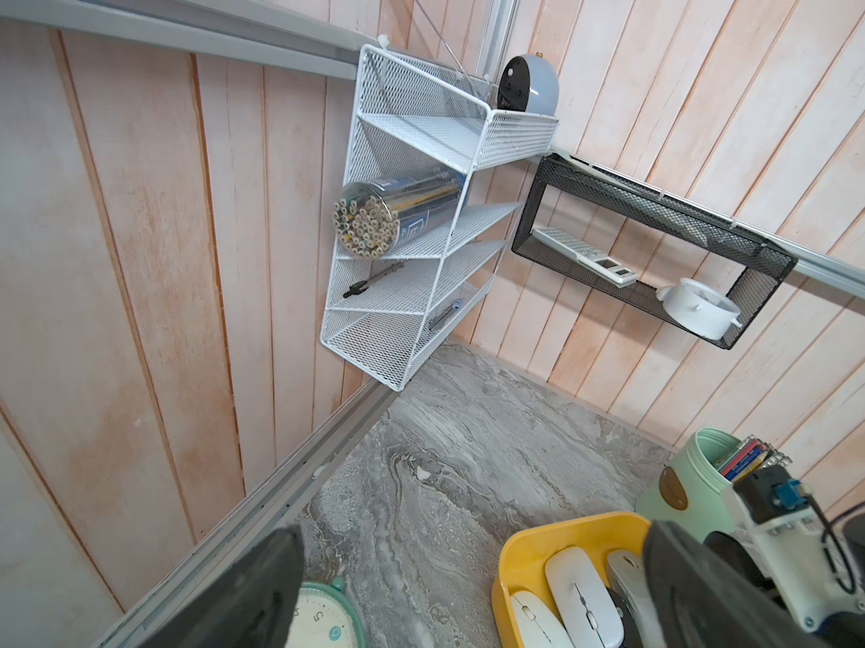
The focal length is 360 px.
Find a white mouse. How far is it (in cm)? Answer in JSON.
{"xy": [586, 606], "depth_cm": 37.9}
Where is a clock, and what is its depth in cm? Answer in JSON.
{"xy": [326, 622], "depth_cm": 32.8}
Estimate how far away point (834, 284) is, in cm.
49.6
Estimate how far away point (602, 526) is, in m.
0.462
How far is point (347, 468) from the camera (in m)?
0.480
